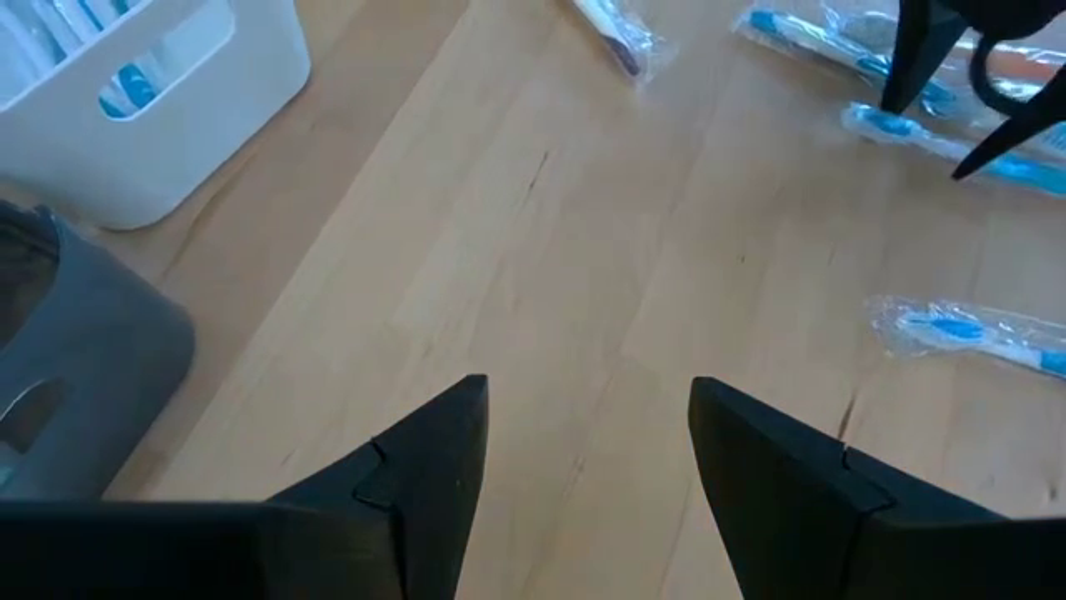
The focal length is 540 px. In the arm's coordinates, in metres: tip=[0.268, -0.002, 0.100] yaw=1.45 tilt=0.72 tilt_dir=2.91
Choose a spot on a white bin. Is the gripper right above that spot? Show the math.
White bin: at (117, 169)
Spot straight below the gripper: (538, 454)
Gap right in the image: about -0.159 m
Gap up in the image: about 0.096 m
Image right, in the arm's axes = (cos(yaw), sin(yaw)) = (cos(1.45), sin(1.45)) = (0.121, 0.993)
Image up, in the arm's axes = (-sin(yaw), cos(yaw)) = (-0.993, 0.121)
Move = gap right * image right + gap up * image up = -0.159 * (0.121, 0.993) + 0.096 * (-0.993, 0.121) = (-0.115, -0.146) m
New position = tip + move = (0.268, -0.002) + (-0.115, -0.146) = (0.153, -0.148) m
Distance to move = sqrt((-0.115)^2 + (-0.146)^2) = 0.186 m
Lined up (within 0.02 m)? 0.186 >= 0.02, so no
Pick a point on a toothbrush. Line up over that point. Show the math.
Toothbrush: at (878, 125)
Spot straight below the gripper: (538, 454)
Gap right in the image: about 0.175 m
Gap up in the image: about 0.164 m
Image right, in the arm's axes = (cos(yaw), sin(yaw)) = (cos(1.45), sin(1.45)) = (0.121, 0.993)
Image up, in the arm's axes = (-sin(yaw), cos(yaw)) = (-0.993, 0.121)
Move = gap right * image right + gap up * image up = 0.175 * (0.121, 0.993) + 0.164 * (-0.993, 0.121) = (-0.142, 0.194) m
New position = tip + move = (0.268, -0.002) + (-0.142, 0.194) = (0.126, 0.192) m
Distance to move = sqrt((-0.142)^2 + 0.194^2) = 0.240 m
Lined up before the move (within 0.02 m)? 0.240 >= 0.02, so no
